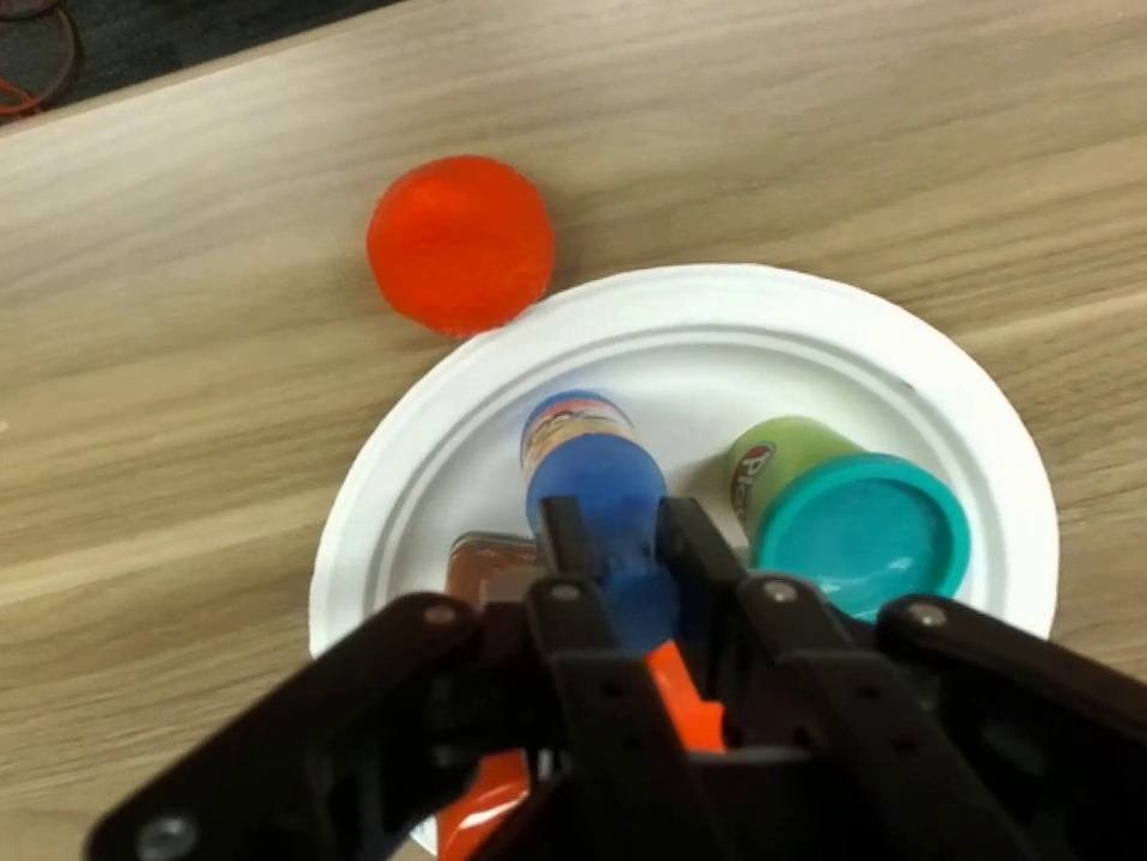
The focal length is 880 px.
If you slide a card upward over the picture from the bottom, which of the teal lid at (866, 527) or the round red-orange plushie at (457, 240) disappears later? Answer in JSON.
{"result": "the round red-orange plushie"}
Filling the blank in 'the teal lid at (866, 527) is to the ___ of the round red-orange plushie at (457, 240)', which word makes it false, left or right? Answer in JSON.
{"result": "left"}
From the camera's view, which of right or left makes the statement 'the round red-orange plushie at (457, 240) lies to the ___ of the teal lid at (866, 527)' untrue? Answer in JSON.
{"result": "right"}
